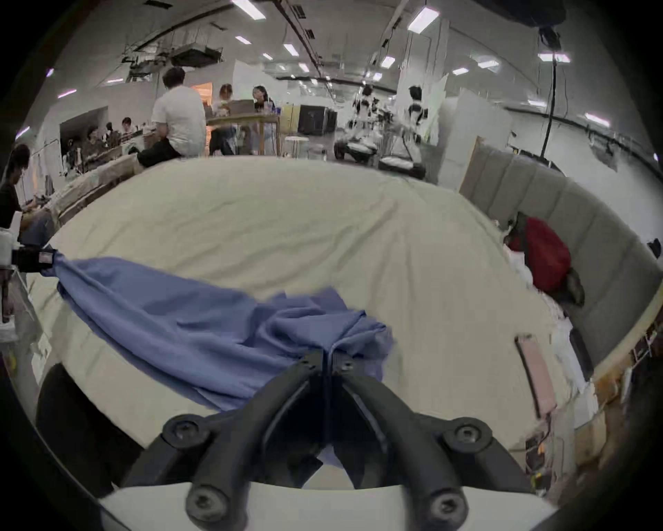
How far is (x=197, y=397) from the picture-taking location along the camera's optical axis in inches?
4.78

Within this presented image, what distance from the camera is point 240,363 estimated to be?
149mm

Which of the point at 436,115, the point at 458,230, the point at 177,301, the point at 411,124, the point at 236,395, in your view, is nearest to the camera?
the point at 236,395

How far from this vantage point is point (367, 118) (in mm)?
2759

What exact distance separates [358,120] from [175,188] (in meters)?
3.45

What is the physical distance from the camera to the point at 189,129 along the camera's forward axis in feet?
3.50

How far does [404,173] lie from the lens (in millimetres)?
2500

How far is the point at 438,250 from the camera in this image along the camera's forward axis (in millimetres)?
402

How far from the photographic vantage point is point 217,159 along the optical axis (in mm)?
885

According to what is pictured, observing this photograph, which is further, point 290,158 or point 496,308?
point 290,158

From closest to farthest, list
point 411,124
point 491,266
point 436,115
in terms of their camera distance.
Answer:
point 491,266 < point 411,124 < point 436,115

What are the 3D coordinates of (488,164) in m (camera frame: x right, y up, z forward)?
(0.775, 0.502, 0.679)

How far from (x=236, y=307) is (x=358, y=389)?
0.537 ft

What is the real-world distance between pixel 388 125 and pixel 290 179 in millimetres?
3303

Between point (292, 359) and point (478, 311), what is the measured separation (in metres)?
0.31

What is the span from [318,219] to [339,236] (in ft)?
0.25

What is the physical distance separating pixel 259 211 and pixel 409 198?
0.52m

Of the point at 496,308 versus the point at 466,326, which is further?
the point at 496,308

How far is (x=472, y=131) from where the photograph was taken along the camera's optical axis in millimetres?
1928

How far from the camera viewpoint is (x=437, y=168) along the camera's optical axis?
2.59m

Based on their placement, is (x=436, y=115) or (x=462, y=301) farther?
(x=436, y=115)

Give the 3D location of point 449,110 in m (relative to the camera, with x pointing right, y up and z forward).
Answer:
(1.852, 2.441, 2.068)

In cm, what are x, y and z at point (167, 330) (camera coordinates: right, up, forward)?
(-17.1, -6.8, 15.1)
